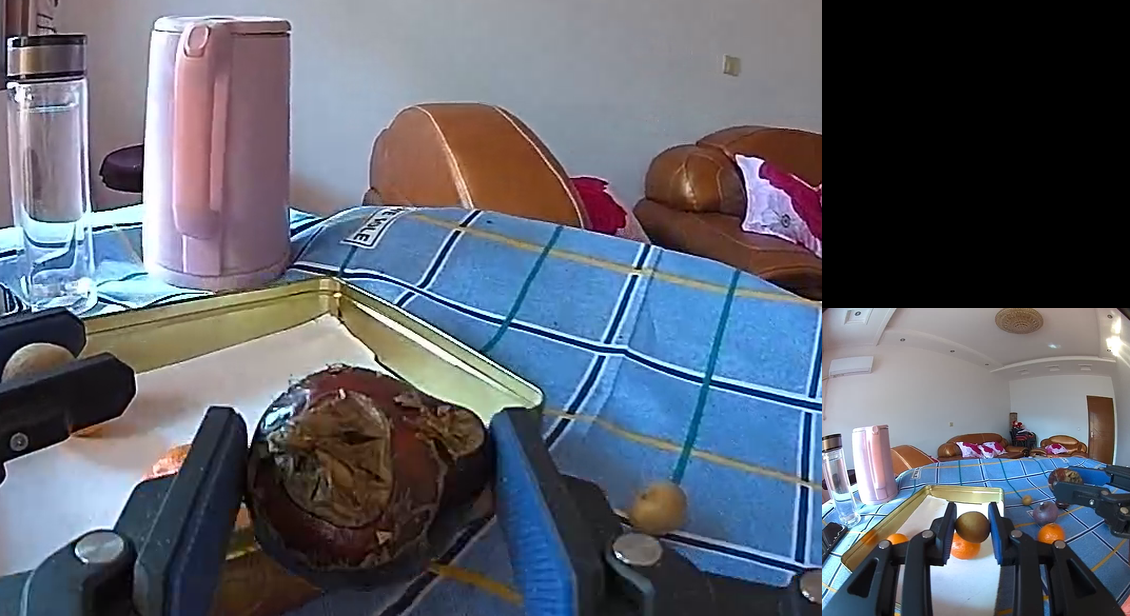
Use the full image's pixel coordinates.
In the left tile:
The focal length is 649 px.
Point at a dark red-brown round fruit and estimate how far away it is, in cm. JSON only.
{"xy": [365, 496], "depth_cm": 10.0}
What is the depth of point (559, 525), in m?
0.082
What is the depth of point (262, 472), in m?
0.107
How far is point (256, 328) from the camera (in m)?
0.413
